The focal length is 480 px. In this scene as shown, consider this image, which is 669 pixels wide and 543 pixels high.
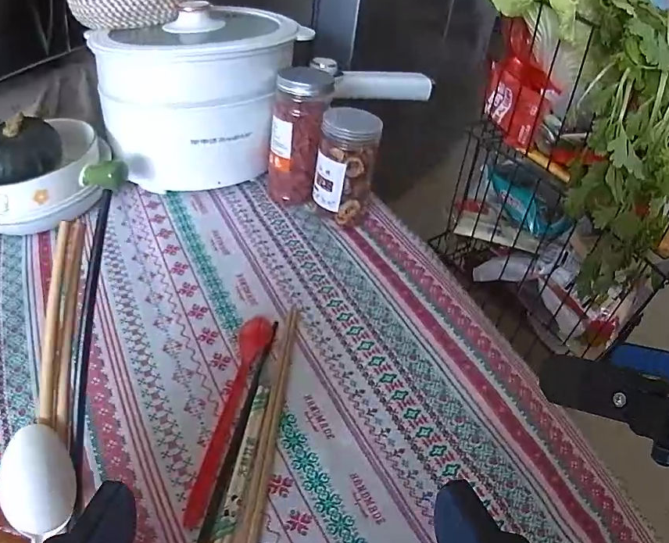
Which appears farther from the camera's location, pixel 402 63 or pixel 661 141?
pixel 402 63

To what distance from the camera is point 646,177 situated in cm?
32.3

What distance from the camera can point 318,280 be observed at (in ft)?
1.494

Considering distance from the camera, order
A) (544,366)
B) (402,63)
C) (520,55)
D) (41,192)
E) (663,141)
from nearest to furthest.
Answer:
1. (544,366)
2. (663,141)
3. (41,192)
4. (520,55)
5. (402,63)

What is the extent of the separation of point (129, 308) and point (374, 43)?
0.573 m

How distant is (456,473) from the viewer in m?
0.318

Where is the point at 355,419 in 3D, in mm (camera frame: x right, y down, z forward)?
(16, 109, 345)

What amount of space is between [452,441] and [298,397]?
124 mm

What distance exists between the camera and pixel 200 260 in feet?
1.487

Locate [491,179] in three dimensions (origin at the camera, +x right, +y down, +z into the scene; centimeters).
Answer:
(20.5, -12.6, 60.0)

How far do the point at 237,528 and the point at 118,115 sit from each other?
42.8cm

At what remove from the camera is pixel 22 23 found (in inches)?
19.87

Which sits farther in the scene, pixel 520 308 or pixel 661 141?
pixel 520 308

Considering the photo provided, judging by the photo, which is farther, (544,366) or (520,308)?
(520,308)

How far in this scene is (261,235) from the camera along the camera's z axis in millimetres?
495

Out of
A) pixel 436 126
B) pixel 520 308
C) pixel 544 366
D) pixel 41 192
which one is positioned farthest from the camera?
pixel 436 126

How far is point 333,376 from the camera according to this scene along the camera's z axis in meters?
0.373

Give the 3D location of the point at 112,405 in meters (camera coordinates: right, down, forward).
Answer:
(-0.166, 0.097, 0.321)

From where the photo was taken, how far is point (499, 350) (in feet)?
1.340

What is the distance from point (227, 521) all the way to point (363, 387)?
5.90 inches

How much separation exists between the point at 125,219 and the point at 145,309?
14.2 centimetres

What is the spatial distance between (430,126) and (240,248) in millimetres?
849

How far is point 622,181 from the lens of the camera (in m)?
0.335
